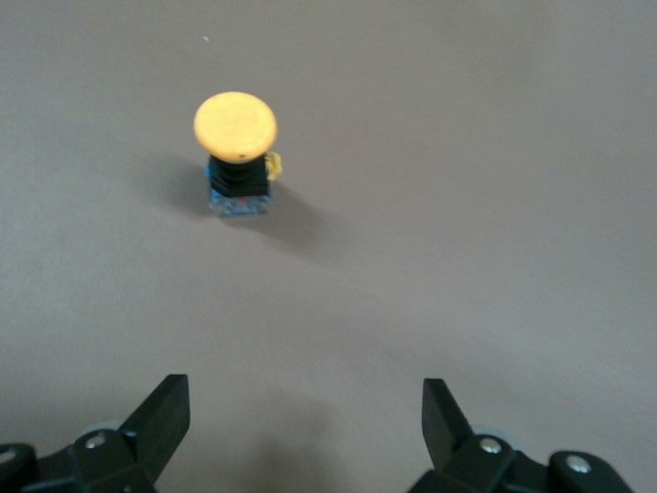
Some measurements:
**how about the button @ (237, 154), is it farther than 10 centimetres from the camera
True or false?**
True

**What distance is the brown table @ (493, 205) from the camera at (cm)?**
28.9 centimetres

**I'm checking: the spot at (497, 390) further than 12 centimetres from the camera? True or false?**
True

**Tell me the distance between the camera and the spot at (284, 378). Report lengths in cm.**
22.4 centimetres

